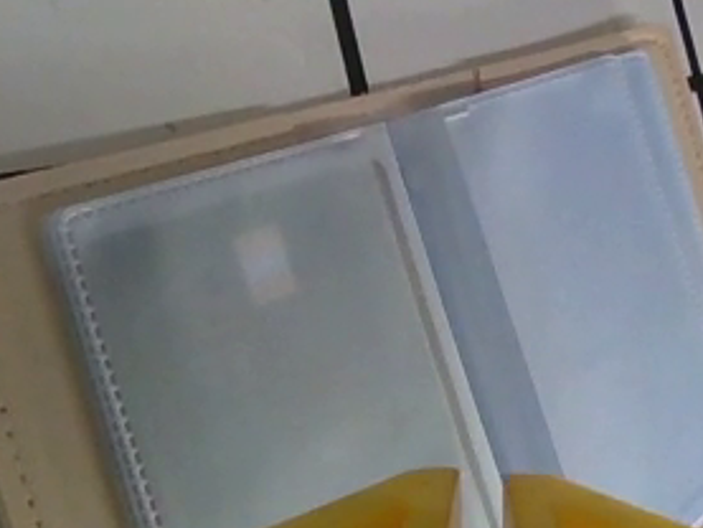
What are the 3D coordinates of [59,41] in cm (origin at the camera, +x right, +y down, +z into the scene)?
(-4.2, -3.2, 14.7)

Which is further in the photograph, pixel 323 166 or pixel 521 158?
pixel 521 158

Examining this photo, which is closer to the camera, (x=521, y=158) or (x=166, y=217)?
(x=166, y=217)

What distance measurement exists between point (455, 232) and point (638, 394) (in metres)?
0.053

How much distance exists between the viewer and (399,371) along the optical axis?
0.538 feet

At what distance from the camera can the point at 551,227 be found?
186 millimetres

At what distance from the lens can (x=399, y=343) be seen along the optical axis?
0.165 metres

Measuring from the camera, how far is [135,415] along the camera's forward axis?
14.1 centimetres

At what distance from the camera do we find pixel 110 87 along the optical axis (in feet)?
0.494

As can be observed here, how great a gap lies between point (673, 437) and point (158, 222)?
4.47 inches

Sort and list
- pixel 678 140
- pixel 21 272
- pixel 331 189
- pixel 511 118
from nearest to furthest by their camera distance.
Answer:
pixel 21 272
pixel 331 189
pixel 511 118
pixel 678 140

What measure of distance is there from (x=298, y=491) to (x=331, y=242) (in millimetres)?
37

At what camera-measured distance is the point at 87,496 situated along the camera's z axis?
140 millimetres

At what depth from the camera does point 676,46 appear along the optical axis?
22.4cm

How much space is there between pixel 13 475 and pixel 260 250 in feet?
0.146

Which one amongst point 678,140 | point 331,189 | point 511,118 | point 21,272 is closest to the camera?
point 21,272

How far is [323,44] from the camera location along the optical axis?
0.172 metres

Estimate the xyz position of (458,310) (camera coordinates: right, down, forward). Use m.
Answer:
(0.018, 0.008, 0.172)

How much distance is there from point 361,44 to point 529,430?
7.4cm

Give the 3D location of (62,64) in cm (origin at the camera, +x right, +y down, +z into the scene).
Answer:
(-4.1, -2.9, 14.7)

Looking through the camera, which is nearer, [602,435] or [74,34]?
[74,34]

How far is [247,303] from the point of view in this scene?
15.1cm

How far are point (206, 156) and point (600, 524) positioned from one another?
9.3 centimetres
